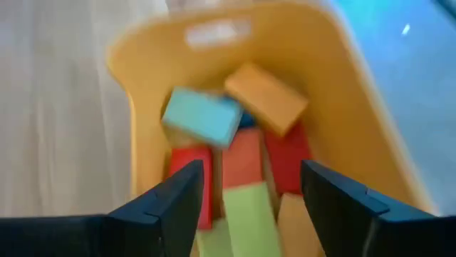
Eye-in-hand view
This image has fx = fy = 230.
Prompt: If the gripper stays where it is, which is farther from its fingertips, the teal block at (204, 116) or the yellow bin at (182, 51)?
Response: The yellow bin

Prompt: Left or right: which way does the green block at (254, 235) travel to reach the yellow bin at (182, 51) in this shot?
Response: Left

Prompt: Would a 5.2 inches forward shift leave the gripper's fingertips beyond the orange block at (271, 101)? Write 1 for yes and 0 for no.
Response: 1

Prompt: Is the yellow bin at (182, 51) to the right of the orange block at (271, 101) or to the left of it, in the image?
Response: Left

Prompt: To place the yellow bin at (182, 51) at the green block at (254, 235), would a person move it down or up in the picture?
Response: Down

